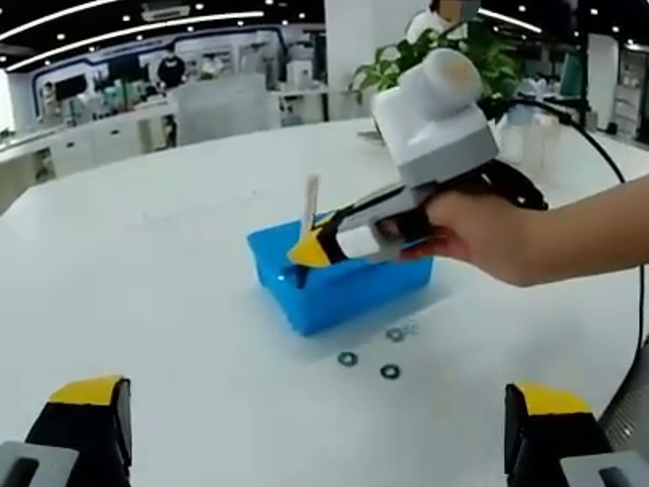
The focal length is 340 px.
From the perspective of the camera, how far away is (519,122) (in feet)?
2.185

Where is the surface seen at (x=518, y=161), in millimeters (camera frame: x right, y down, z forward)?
(467, -189, 704)

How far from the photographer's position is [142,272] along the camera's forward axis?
39.1 cm

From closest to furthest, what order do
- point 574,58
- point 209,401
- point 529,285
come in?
point 529,285 → point 209,401 → point 574,58

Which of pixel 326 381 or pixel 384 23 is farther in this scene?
pixel 384 23

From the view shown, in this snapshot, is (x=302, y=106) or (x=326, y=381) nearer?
(x=326, y=381)

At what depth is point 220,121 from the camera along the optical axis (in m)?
1.600

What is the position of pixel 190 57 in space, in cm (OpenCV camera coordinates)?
(-202.7, -277.1, 424.7)

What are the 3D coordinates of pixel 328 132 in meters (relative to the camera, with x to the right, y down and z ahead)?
(0.013, -0.348, 1.027)

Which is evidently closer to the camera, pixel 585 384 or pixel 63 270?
pixel 585 384

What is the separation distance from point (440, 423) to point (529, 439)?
0.162 m

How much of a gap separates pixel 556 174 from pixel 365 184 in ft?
1.564

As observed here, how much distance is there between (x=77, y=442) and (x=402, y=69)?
2.582 ft

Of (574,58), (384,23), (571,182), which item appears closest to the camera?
(571,182)

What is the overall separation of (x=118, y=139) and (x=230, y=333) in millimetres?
2548

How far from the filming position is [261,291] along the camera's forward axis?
35.5 centimetres

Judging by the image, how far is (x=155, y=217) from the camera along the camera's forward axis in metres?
0.534

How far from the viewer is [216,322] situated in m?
0.315

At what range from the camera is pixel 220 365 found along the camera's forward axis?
267 mm

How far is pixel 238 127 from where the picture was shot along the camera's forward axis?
1658 millimetres

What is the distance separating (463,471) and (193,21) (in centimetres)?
566.3

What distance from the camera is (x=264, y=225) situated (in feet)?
1.607

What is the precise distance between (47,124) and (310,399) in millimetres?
5587
